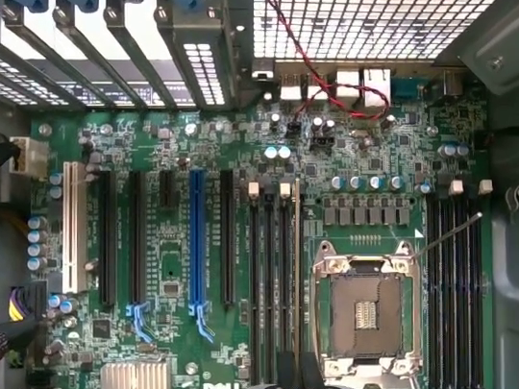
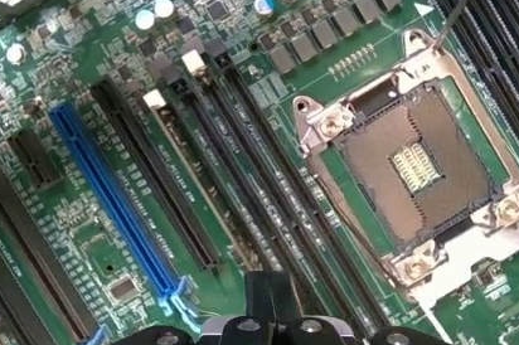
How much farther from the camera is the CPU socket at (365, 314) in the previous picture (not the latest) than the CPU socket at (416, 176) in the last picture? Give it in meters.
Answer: 0.050 m
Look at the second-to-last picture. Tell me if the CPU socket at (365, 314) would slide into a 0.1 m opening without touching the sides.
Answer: yes
